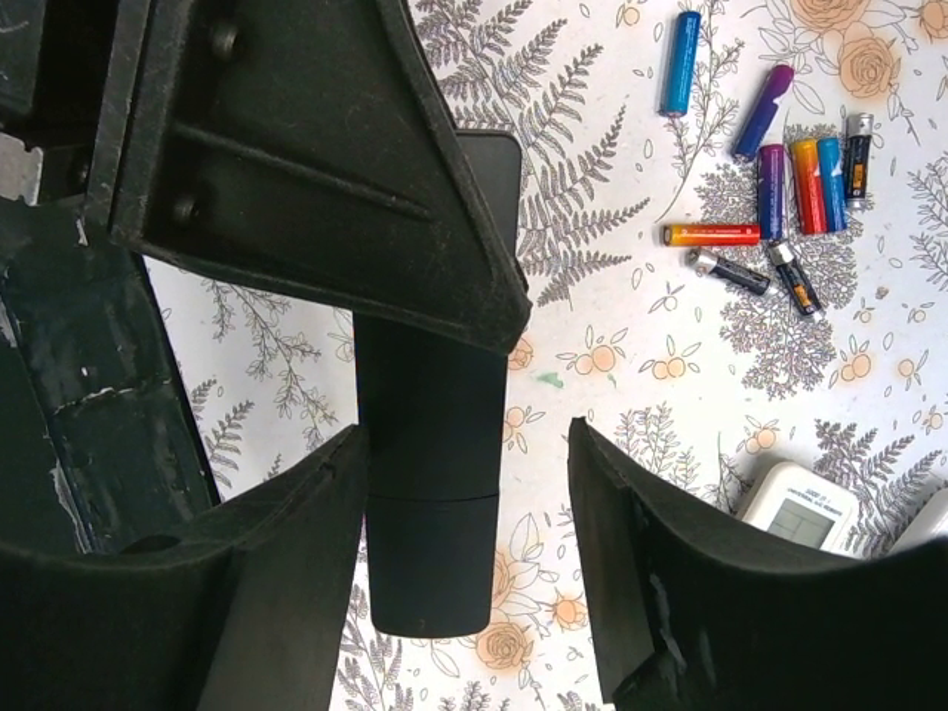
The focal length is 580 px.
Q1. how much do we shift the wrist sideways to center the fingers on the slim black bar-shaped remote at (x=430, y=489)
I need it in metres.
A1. left by 0.010

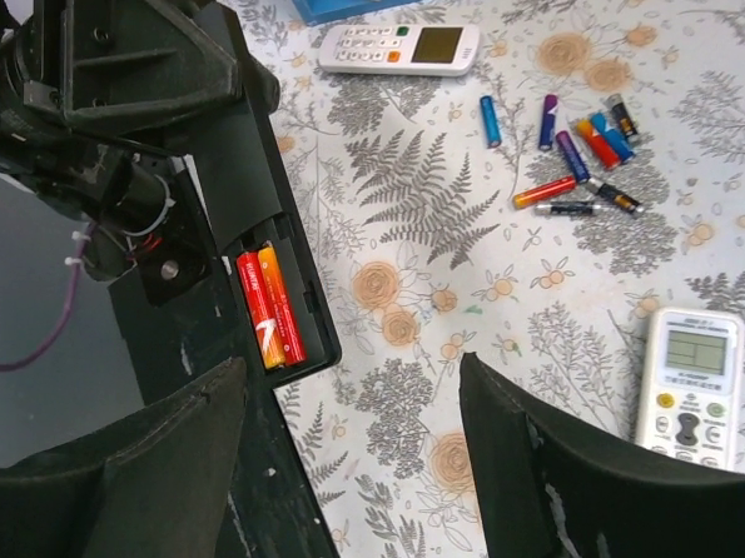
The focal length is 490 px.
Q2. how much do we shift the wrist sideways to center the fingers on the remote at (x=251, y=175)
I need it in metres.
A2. left by 0.037

